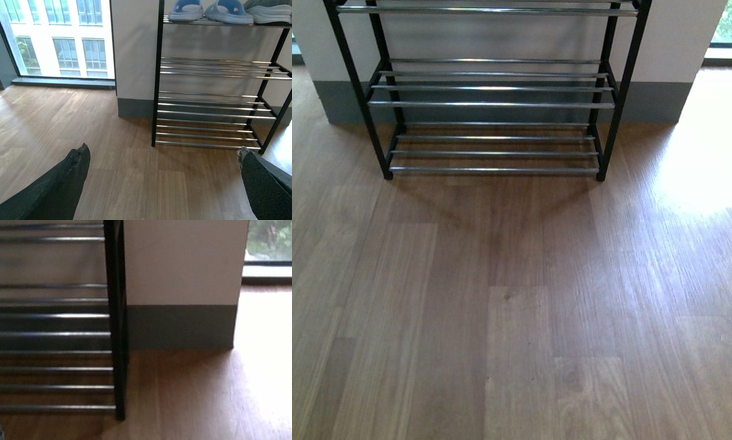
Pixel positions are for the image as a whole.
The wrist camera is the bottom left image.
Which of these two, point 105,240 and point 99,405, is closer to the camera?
point 105,240

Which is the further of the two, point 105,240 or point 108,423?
point 108,423

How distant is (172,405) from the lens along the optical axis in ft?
2.88

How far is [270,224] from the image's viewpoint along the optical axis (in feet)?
4.33

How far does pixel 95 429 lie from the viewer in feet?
2.68

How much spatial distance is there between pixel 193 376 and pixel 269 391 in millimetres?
166

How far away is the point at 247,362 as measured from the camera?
1011mm

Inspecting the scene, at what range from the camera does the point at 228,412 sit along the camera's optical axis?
2.817ft

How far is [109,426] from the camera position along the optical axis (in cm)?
82.3

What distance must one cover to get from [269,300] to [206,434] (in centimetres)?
61.6

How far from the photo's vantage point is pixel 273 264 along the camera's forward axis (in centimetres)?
138.3

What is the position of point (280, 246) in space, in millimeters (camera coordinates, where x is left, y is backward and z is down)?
(-421, -1356, -260)

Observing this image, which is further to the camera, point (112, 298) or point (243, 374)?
point (243, 374)

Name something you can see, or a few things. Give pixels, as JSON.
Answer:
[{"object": "grey skirting", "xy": [180, 325]}]

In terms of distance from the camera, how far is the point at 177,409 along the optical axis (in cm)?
86.7

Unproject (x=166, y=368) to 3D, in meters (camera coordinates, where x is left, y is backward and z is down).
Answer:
(-0.047, -0.987, 0.088)

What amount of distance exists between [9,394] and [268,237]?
0.90m

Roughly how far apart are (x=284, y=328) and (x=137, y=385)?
45.8 cm
